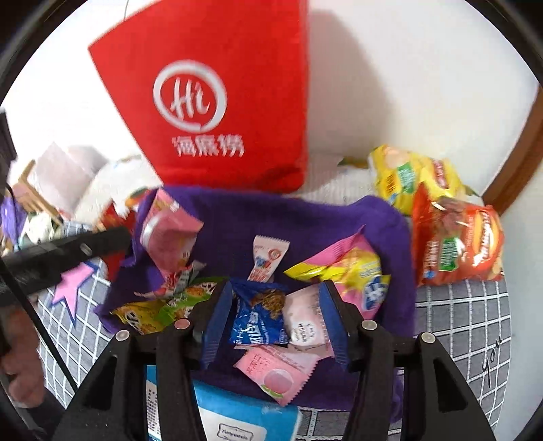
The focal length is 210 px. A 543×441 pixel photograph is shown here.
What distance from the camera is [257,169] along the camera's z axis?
0.795 ft

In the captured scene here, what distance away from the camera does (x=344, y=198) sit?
0.930 feet

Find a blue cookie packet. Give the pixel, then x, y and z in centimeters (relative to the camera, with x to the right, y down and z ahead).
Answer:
(260, 315), at (-1.3, 7.3, 16.8)

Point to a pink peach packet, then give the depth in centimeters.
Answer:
(277, 371), 14.7 centimeters

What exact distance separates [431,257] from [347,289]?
0.121 m

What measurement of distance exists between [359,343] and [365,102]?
0.312m

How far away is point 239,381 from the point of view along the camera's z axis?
0.151 meters

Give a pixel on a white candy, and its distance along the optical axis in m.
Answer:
[268, 258], 0.223 m

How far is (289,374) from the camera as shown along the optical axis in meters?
0.144

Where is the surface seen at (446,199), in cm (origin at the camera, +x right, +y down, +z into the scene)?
(20.7, -3.7, 18.8)

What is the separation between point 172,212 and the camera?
0.676 feet

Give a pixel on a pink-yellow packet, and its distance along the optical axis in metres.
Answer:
(353, 268), 0.158 metres

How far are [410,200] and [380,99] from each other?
6.20 inches

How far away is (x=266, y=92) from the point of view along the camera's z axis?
6.08 inches

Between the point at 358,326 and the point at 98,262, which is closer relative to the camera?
the point at 358,326

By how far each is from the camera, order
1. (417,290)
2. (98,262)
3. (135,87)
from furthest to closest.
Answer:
(98,262) → (417,290) → (135,87)

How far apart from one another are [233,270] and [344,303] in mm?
162

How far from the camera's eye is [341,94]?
245 mm

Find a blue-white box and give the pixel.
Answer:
[238, 414]

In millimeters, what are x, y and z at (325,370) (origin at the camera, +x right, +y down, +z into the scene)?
(50, 140, 170)

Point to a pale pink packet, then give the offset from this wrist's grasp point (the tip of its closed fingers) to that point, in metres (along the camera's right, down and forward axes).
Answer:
(304, 319), offset (0.025, 0.046, 0.051)

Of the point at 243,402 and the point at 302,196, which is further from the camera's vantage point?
the point at 302,196

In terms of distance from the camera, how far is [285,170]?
0.788 feet
